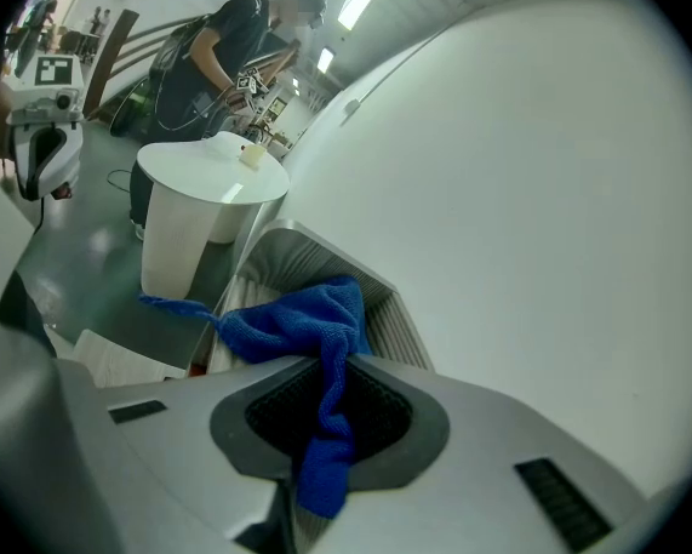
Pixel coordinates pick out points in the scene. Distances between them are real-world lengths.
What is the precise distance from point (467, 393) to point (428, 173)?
251 mm

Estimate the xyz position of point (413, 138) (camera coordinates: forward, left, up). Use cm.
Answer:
(26.8, -12.6, 24.7)

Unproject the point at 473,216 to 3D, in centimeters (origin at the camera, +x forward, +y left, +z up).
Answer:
(15.0, -12.3, 5.7)

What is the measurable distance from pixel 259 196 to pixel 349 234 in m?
0.606

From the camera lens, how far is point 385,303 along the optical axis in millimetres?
169

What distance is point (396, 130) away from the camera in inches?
12.82

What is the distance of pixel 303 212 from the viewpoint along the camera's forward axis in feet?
1.829

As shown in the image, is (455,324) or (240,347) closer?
(240,347)

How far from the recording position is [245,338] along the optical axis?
0.101 meters

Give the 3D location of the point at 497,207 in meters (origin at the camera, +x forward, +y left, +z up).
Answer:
(0.134, -0.140, 0.061)

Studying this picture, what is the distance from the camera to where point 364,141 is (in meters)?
0.435

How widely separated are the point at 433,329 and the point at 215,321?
16.6 cm

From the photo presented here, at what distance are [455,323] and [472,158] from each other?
0.627ft

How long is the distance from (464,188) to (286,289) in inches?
8.12

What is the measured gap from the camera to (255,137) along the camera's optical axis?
10.901 feet

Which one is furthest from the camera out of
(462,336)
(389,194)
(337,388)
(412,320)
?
(389,194)

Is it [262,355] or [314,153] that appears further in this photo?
[314,153]

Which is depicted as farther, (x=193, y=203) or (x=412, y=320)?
(x=193, y=203)

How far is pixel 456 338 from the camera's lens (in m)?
0.127

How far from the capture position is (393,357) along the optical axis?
144mm

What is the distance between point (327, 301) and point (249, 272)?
59mm

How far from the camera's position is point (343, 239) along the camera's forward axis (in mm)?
307

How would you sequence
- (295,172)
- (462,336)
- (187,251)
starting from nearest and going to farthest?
(462,336) < (187,251) < (295,172)
